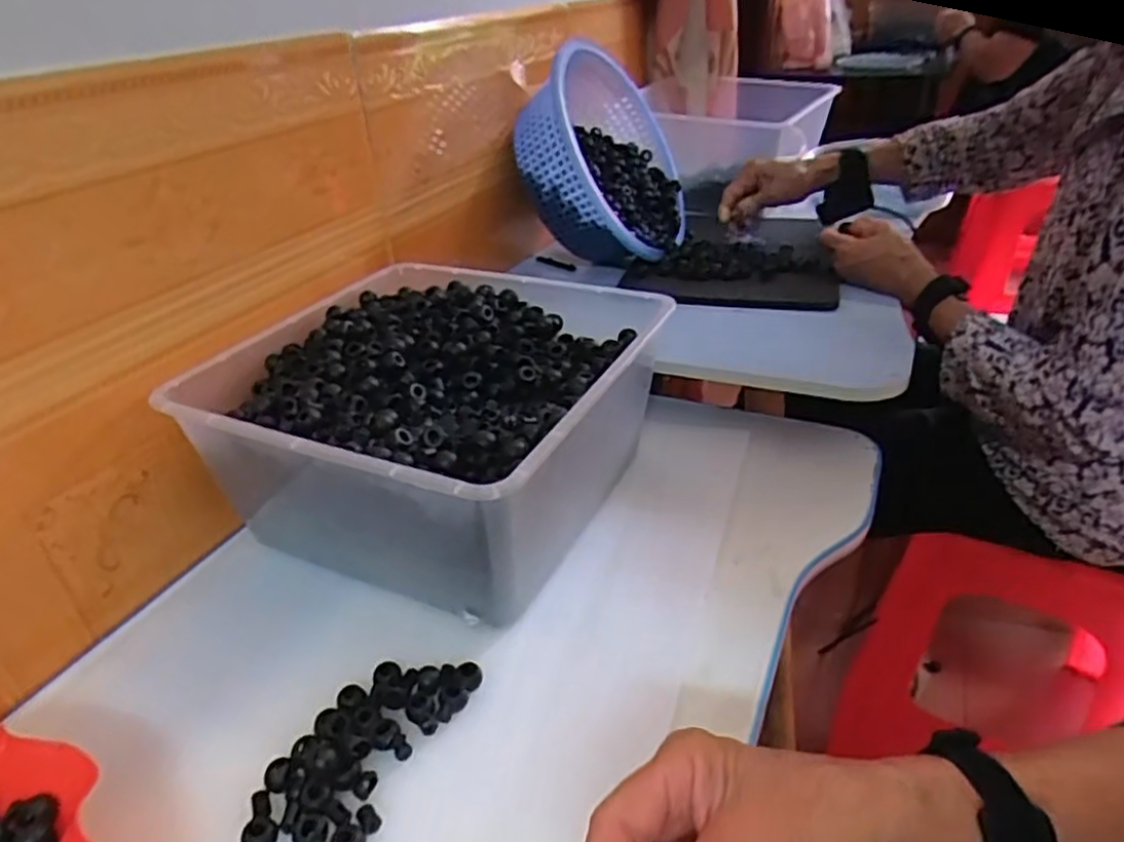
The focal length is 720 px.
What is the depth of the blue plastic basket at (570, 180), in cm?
93.3
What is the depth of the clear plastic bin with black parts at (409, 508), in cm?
59.5
